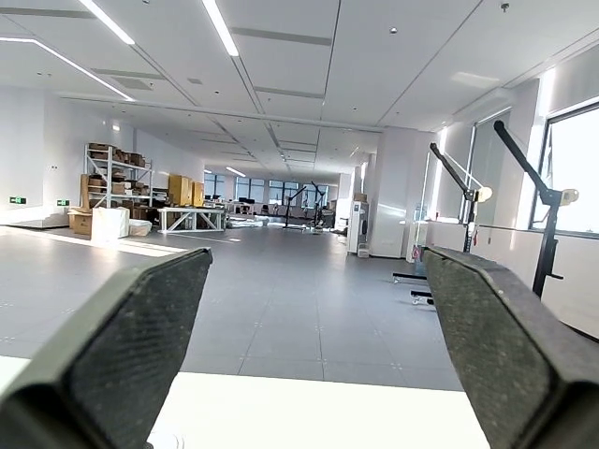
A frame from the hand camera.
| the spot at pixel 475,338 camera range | 7.0 centimeters |
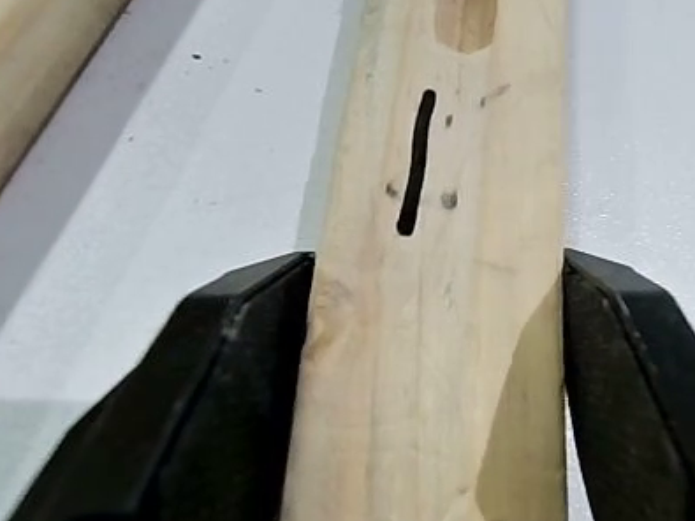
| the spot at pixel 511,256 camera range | 8.1 centimeters |
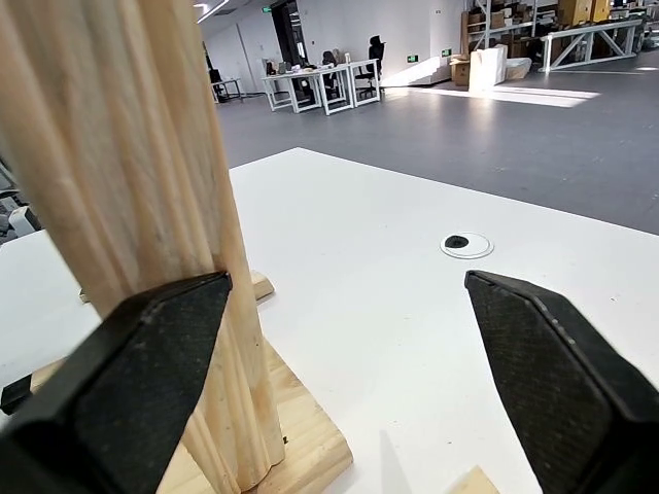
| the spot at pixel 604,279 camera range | 25.8 centimeters |
